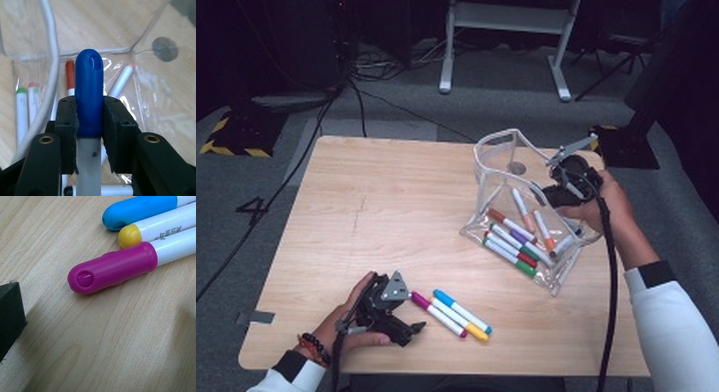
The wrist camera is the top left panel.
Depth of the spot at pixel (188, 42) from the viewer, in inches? ~13.8 inches
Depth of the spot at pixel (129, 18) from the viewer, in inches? ~13.2 inches
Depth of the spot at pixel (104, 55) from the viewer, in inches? ~11.9 inches
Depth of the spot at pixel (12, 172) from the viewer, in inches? ~2.4 inches
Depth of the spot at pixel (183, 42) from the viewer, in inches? ~13.7 inches
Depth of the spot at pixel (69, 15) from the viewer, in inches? ~12.1 inches
